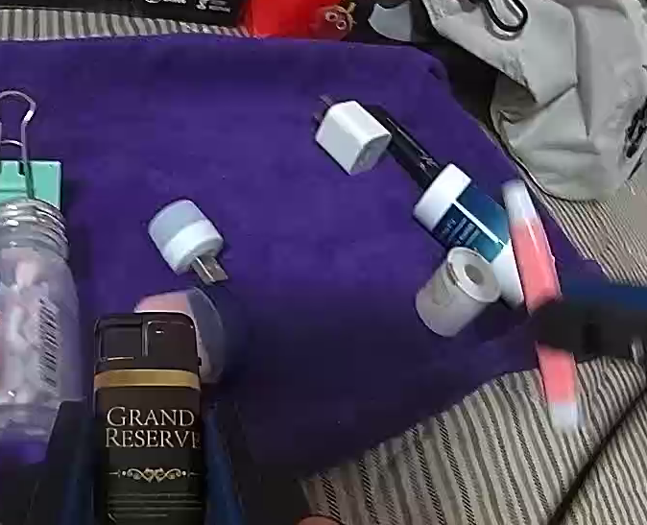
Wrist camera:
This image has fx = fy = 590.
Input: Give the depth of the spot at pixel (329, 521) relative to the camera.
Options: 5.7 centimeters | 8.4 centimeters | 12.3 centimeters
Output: 8.4 centimeters
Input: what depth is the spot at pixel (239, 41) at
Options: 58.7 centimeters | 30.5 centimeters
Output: 30.5 centimeters
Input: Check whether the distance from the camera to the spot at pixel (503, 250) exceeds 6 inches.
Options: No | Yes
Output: Yes
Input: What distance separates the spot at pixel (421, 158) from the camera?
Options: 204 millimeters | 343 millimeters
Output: 343 millimeters
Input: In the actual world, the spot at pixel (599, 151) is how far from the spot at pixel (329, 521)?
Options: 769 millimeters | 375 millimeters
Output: 375 millimeters
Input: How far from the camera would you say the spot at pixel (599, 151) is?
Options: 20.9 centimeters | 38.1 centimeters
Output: 38.1 centimeters
